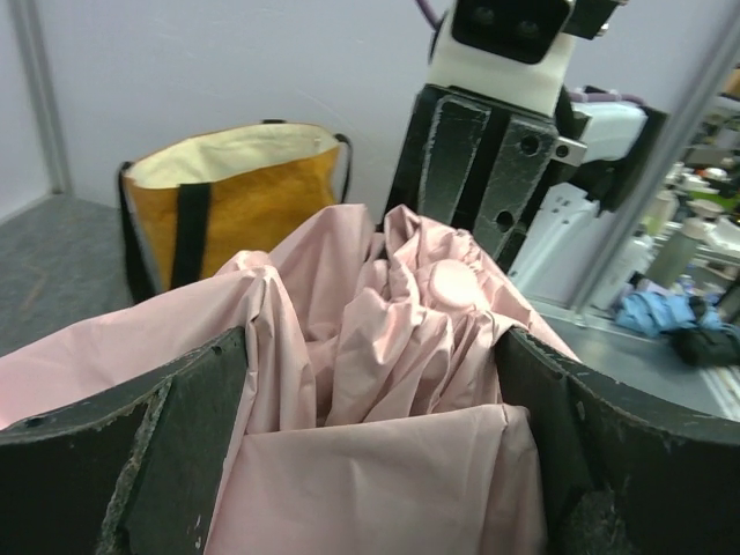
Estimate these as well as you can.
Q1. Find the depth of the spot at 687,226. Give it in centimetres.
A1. 91 centimetres

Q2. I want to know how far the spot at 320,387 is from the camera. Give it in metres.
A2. 0.15 metres

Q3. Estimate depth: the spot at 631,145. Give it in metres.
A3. 0.48 metres

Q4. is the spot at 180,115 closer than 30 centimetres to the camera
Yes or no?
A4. no

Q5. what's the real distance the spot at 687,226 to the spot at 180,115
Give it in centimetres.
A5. 99 centimetres

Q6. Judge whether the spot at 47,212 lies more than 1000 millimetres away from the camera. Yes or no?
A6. no

